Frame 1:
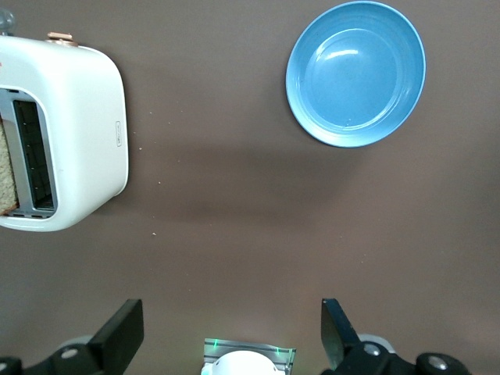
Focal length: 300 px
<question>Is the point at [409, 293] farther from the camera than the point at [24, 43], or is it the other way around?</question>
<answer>The point at [409, 293], it's more distant.</answer>
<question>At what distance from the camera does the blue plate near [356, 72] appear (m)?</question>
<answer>Close to 0.449 metres.</answer>
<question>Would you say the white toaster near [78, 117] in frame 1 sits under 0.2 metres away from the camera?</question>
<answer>nope</answer>
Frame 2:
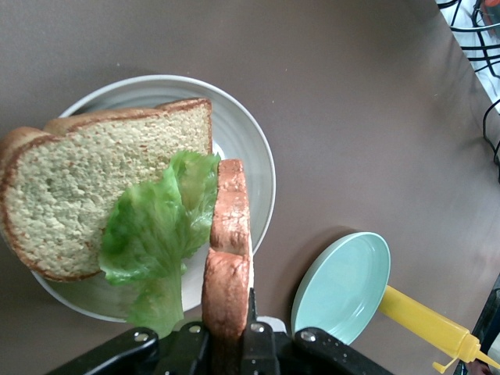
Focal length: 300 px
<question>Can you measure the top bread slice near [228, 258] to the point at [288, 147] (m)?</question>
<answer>Around 0.221 metres.</answer>
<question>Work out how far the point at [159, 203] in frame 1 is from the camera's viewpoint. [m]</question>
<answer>It's about 0.535 metres away.</answer>
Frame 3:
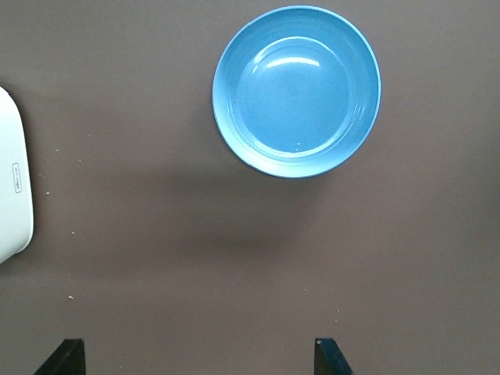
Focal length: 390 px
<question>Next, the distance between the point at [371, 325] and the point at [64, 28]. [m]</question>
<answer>Close to 0.578 metres.</answer>
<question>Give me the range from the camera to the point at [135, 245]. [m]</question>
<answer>I'd say 0.536 metres.</answer>
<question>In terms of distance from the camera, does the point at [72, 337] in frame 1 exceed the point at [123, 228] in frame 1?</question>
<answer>yep</answer>
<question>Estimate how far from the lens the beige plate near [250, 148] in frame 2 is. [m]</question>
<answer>0.273 metres.</answer>
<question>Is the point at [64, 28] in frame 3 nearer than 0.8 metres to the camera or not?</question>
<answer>yep</answer>
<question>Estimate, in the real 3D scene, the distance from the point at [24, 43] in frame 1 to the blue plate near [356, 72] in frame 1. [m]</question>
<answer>Estimated: 0.415 metres.</answer>
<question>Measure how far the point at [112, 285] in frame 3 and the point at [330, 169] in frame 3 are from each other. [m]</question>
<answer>Estimated: 0.346 metres.</answer>
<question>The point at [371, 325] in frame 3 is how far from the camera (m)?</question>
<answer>0.578 metres or so.</answer>
